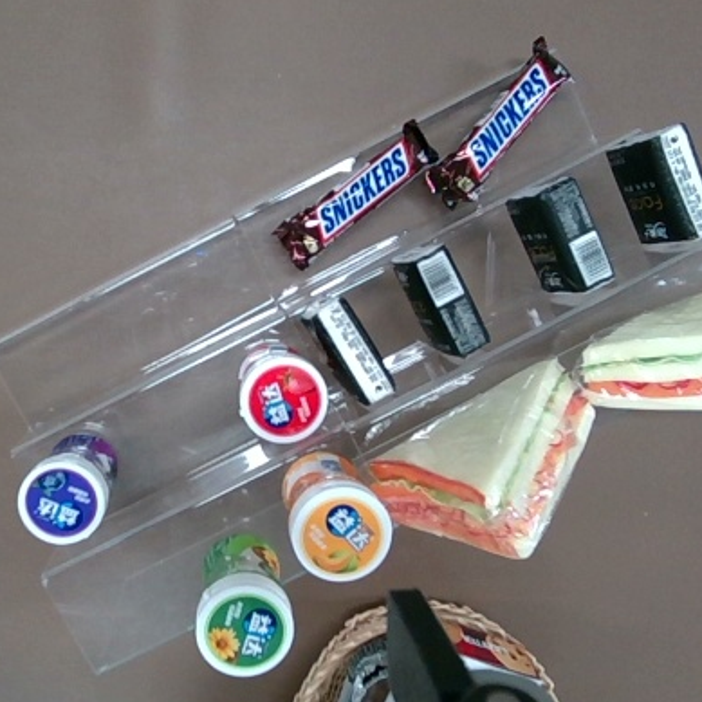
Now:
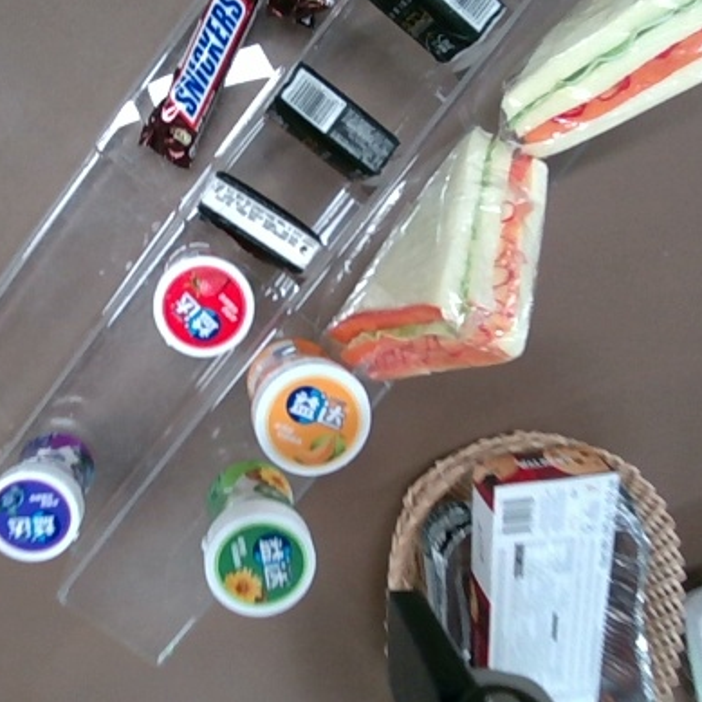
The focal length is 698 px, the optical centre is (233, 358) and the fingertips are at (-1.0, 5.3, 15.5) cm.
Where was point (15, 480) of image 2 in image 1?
[63, 468]
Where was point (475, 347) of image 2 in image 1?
[494, 536]
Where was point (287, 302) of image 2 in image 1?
[346, 423]
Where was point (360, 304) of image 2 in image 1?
[407, 454]
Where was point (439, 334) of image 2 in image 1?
[469, 513]
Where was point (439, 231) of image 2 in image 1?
[502, 434]
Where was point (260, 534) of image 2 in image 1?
[257, 607]
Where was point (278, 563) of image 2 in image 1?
[260, 637]
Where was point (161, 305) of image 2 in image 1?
[252, 384]
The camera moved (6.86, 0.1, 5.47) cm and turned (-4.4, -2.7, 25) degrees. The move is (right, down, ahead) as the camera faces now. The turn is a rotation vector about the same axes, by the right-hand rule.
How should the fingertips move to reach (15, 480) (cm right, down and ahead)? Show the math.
In image 1: (63, 468)
Lens distortion: small
Without the rotation = (63, 468) rotated by (4.4, 2.7, -25) degrees = (148, 468)
Shift in x = 148 - 15 = 133 px
Pixels from centre = 148 - 233 = -85 px
Depth = (focal length · move right - pixels from centre · move ahead) / shift = (698 · 6.86 - (-85) · 5.47) / 133 = (4788.28 - (-464.95)) / 133 = 5253.23 / 133 = 39.5 cm
Right of the camera = (x - centre x) · depth / focal length = (15 - 233) · 39.5 / 698 = -12.3 cm
Down from the camera = (y - centre y) · depth / focal length = (480 - 358) · 39.5 / 698 = 6.9 cm
Offset = (right, down, depth) - fingertips = (-12.3, 6.9, 39.5) - (-1.0, 5.3, 15.5) = (-11.3, 1.6, 24.0) cm
If I closed now, would that point be between the fingertips? no
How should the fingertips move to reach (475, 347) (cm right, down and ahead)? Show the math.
In image 1: (494, 536)
Lens distortion: small
Without the rotation = (494, 536) rotated by (4.4, 2.7, -25) degrees = (569, 350)
Shift in x = 569 - 475 = 94 px
Pixels from centre = 569 - 233 = 336 px
Depth = (focal length · move right - pixels from centre · move ahead) / shift = (698 · 6.86 - 336 · 5.47) / 94 = (4788.28 - 1837.92) / 94 = 2950.36 / 94 = 31.4 cm
Right of the camera = (x - centre x) · depth / focal length = (475 - 233) · 31.4 / 698 = 10.9 cm
Down from the camera = (y - centre y) · depth / focal length = (347 - 358) · 31.4 / 698 = -0.5 cm
Offset = (right, down, depth) - fingertips = (10.9, -0.5, 31.4) - (-1.0, 5.3, 15.5) = (11.9, -5.8, 15.9) cm
If I closed now, would that point be between the fingertips? no
